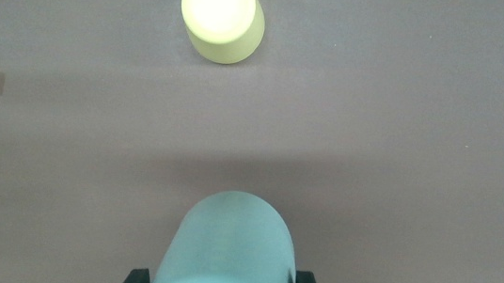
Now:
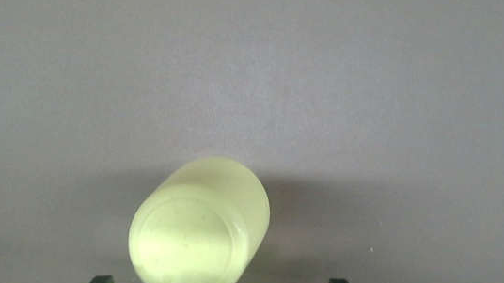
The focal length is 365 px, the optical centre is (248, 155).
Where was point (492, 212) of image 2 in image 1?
[415, 12]
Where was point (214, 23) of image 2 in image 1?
out of view
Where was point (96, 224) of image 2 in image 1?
[144, 36]
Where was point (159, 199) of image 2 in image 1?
out of view
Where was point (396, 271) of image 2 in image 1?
[351, 57]
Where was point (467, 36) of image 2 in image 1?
out of view
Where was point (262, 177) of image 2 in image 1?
out of view
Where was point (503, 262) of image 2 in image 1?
[422, 47]
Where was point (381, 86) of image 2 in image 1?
out of view
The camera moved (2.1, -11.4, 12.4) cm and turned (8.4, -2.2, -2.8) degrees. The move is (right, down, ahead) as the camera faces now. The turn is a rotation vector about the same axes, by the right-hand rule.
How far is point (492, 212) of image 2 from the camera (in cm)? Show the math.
In image 1: (415, 12)
Lens distortion: small
Corrected for the turn = (415, 12) rotated by (-8.4, 2.2, 2.8) degrees = (430, 77)
Parallax in y = 77 − 212 = -135 px
Pixels from centre = 77 − 155 = -78 px
Depth = (focal length × move down − pixels from centre × move ahead) ÷ parallax = (365 × (-11.4) − (-78) × 12.4) ÷ (-135) = (-4161 − (-967.2)) ÷ (-135) = -3193.8 ÷ (-135) = 23.7 cm
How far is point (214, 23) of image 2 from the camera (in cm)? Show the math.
In image 1: out of view, so can't triangulate
Depth ≈ 24.0 cm
